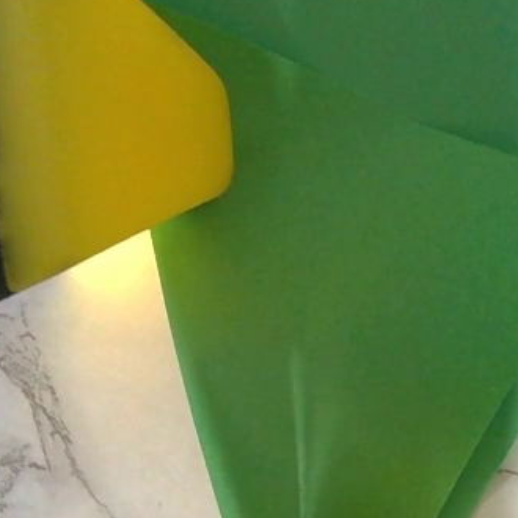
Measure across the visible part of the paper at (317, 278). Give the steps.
Actual span ≈ 6.4 cm
Edges: (221, 506), (387, 115)
Span in the image = √((387 - 221)² + (506 - 115)²) = 425 px
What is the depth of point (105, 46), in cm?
6.1
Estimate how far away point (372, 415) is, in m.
0.09
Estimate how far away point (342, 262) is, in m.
0.08
